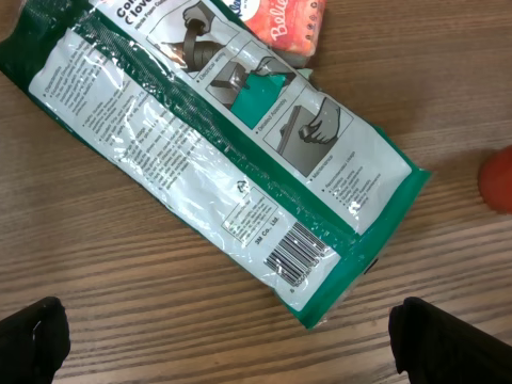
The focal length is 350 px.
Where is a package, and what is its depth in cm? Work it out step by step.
Position in the image: (289, 180)
Edges: (150, 191), (268, 49)
Apparent span = sqrt((268 - 150)^2 + (191 - 49)^2) = 185 px
Physical span ≈ 12.0 cm
Distance from the camera = focal length * physical span / apparent span = 350 * 12.0 / 185 = 22.7 cm
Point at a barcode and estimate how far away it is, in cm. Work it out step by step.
Position in the image: (296, 255)
Edges: (280, 275), (313, 234)
Apparent span = sqrt((313 - 280)^2 + (275 - 234)^2) = 53 px
Physical span ≈ 3.5 cm
Distance from the camera = focal length * physical span / apparent span = 350 * 3.5 / 53 = 23.1 cm
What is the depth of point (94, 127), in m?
0.223
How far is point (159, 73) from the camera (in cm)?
21.3
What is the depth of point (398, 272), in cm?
27.7
